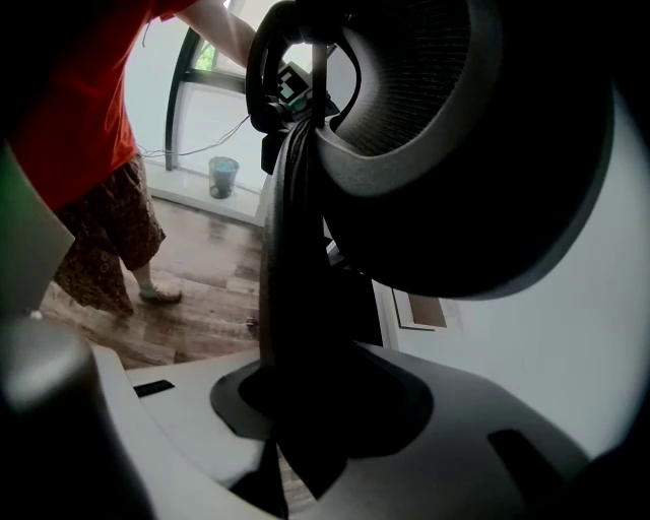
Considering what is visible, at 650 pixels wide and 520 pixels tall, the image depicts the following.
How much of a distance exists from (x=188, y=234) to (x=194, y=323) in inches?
25.16

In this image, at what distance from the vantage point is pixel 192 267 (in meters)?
0.80

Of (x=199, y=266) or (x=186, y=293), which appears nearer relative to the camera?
(x=186, y=293)

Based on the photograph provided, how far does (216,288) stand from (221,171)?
84.2 cm

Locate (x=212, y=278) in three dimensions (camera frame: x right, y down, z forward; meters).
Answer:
(-0.718, 0.120, 0.849)

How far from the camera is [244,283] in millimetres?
956

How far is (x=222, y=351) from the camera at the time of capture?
0.67 meters

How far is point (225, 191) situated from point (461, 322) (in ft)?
5.88

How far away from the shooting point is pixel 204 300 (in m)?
0.76

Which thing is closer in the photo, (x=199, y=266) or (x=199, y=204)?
(x=199, y=266)

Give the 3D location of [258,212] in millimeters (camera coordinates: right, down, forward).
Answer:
(-548, -389, 1173)

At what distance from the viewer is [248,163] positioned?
3.314 ft

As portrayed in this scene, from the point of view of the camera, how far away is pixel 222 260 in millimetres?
950

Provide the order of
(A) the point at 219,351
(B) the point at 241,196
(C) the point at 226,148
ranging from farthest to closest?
(B) the point at 241,196
(C) the point at 226,148
(A) the point at 219,351

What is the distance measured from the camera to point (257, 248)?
116.0 cm

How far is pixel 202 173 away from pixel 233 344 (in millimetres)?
1413

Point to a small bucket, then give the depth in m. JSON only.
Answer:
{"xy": [224, 176], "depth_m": 0.948}

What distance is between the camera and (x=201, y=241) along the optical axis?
0.92 metres
